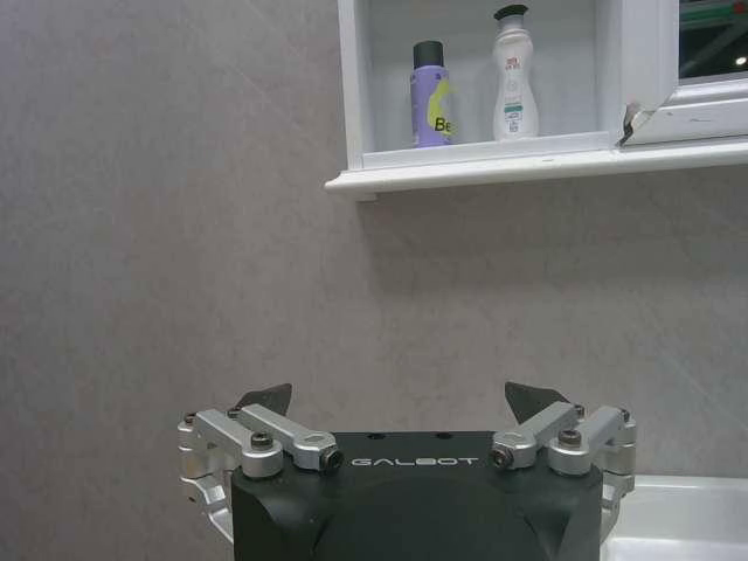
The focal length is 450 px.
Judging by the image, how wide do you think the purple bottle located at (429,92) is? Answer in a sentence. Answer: I'd say 4.2 cm.
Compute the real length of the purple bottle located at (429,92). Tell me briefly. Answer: 11.1 cm end to end.
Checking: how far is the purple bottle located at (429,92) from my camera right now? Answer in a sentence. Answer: That's 48.9 cm.
